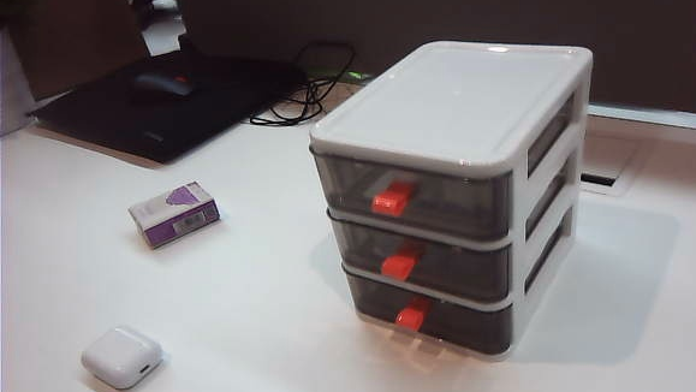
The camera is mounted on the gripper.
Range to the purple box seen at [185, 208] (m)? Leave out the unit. 0.555
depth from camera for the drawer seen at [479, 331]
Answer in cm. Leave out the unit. 37.1
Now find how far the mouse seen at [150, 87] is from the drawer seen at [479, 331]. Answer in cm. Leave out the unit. 68.3
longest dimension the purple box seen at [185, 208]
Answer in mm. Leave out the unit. 76
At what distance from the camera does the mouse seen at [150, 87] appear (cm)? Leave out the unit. 81.3
